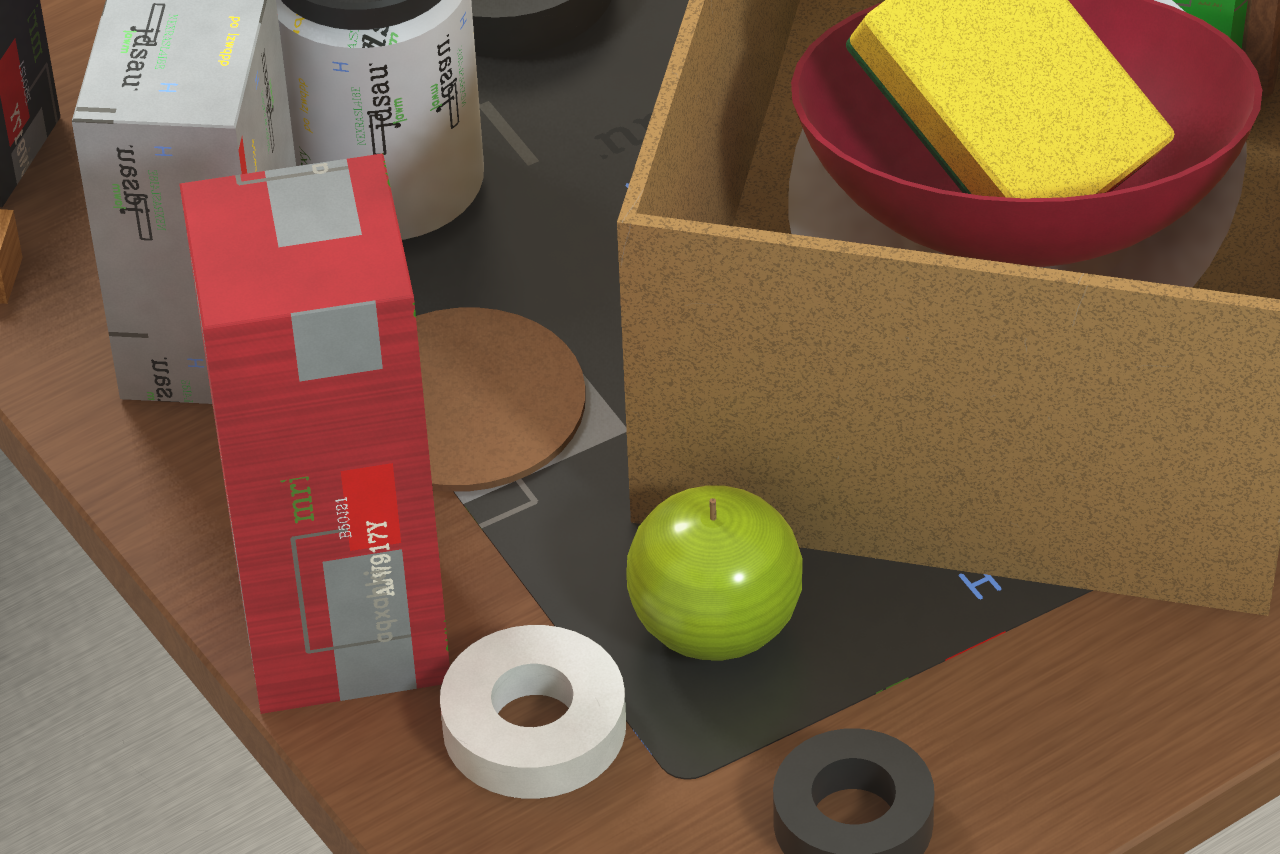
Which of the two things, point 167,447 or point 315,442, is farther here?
point 167,447

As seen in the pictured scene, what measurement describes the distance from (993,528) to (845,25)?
23.6cm

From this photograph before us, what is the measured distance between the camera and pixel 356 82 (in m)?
1.748

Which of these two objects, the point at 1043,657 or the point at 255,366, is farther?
the point at 1043,657

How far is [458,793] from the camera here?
1614mm

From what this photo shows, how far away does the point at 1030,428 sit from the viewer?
1.615 metres

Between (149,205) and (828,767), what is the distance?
356 millimetres

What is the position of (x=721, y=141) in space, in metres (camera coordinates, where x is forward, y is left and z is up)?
(1.759, -0.034, 0.120)

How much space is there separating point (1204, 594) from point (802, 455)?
0.556 ft

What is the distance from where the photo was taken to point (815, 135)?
65.98 inches

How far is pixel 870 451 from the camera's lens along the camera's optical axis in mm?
1644

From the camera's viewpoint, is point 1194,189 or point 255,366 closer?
point 255,366

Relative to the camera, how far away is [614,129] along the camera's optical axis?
186.9cm

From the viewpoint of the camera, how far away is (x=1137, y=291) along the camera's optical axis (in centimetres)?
155.0

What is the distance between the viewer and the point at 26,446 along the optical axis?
1.749 metres

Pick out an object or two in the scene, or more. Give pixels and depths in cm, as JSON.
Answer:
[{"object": "coaster", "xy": [495, 396], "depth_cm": 175.2}]

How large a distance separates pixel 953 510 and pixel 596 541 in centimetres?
14.9

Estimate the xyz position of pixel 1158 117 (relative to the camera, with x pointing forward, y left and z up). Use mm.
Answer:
(1682, -209, 124)
